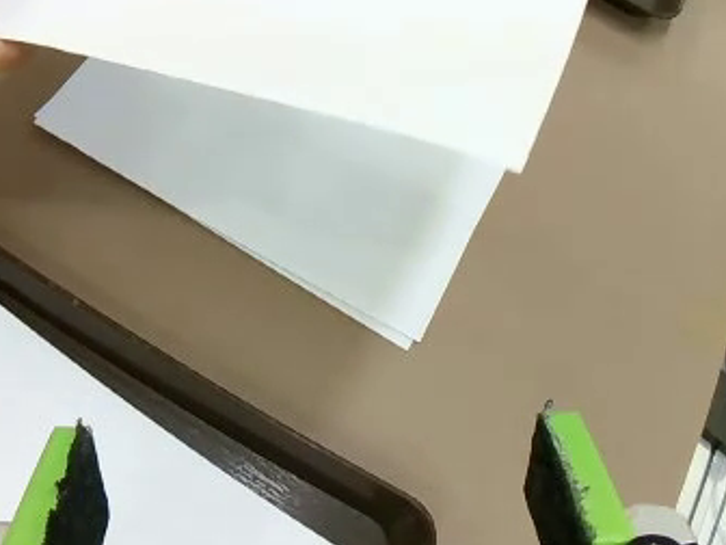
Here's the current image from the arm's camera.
how far away is the point at 394,68 from the camera in this shot
Report lengths in centimeters. 35.5 cm.
Give the depth of the point at 243,338 relative to the camera. Report lengths in centimeters. 47.4 cm.
Quick sanity check: the point at 636,254 more than 30 cm out from the camera? Yes.
The point at 85,122: more than 82 cm from the lens or not? No.
